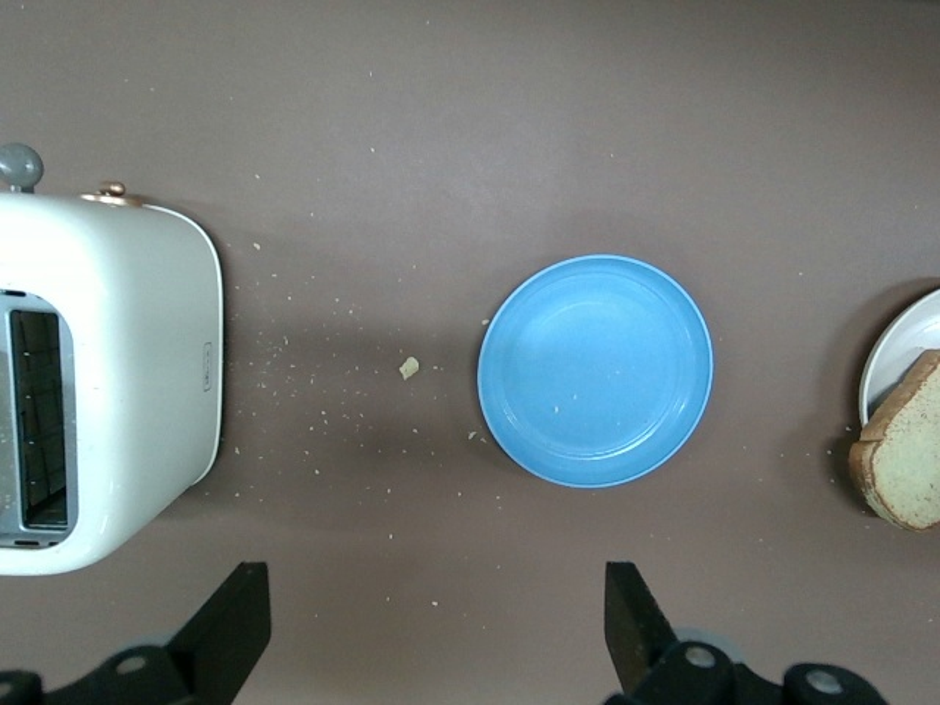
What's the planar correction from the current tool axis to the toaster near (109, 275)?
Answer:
7.5 inches left / 3.7 inches up
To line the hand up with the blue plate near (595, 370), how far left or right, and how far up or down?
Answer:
4.5 inches right / 0.9 inches up
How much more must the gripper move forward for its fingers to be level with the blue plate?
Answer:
12.9 inches
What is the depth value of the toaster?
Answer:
12.2 inches
